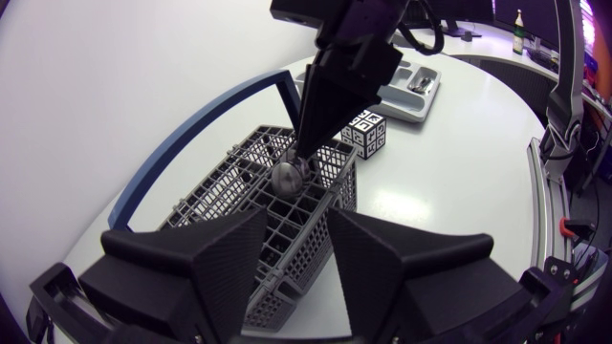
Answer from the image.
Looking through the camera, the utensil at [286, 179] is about 19cm away.
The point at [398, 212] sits 28cm from the camera.
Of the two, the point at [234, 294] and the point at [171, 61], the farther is the point at [171, 61].
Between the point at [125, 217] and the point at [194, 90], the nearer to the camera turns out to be the point at [125, 217].
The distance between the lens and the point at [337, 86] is 15cm.
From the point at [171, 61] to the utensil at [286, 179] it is 59cm.
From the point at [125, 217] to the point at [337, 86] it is 17cm.
